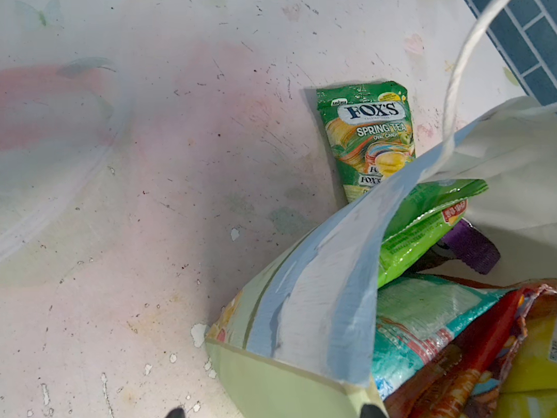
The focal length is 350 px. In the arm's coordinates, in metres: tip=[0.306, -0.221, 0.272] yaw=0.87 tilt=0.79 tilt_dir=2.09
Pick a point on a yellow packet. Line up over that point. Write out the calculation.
Yellow packet: at (552, 408)
Where the gripper would land: (185, 340)
Error right in the picture ≈ 0.183 m
Error up in the picture ≈ -0.025 m
Picture right, in the arm's axes = (cos(yaw), sin(yaw)) = (cos(0.87), sin(0.87)) = (0.645, 0.764)
Picture up, in the arm's axes = (-sin(yaw), cos(yaw)) = (-0.764, 0.645)
Move = error right × picture right + error up × picture up = 0.183 × (0.645, 0.764) + (-0.025) × (-0.764, 0.645) = (0.137, 0.124) m
New position = tip + move = (0.306, -0.221) + (0.137, 0.124) = (0.443, -0.097) m
Distance to move = √(0.137² + 0.124²) = 0.185 m
Lined up before the move (within 0.02 m)? 0.185 ≥ 0.02, so no
